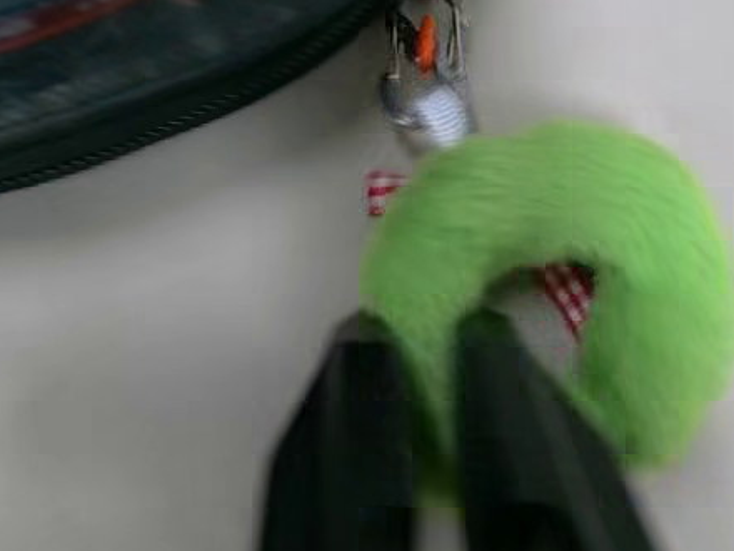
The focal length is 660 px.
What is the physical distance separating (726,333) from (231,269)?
0.08 metres

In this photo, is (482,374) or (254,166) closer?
(482,374)

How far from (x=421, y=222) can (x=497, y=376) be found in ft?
0.08

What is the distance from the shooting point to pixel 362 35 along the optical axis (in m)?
0.12

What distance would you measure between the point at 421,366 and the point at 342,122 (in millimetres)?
48

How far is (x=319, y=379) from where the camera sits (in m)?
0.08

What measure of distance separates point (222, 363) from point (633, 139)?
0.07 m

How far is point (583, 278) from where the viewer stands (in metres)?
0.10

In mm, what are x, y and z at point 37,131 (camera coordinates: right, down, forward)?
(-46, -20, 90)

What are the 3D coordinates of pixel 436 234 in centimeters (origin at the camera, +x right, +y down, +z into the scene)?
(0.9, -0.6, 9.0)

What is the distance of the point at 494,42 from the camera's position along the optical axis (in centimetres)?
12.3

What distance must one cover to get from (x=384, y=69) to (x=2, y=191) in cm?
6.6

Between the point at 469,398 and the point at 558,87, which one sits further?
the point at 558,87

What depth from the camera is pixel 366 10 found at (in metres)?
0.11

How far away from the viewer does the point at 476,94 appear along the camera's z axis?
0.393 ft

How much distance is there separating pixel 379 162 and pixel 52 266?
5.6cm

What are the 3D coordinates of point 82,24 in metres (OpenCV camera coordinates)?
(-0.042, -0.037, 0.095)

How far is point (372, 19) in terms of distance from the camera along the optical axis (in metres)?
0.11

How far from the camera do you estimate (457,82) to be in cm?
11.8

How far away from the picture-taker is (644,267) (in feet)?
0.32

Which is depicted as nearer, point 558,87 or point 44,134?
point 44,134
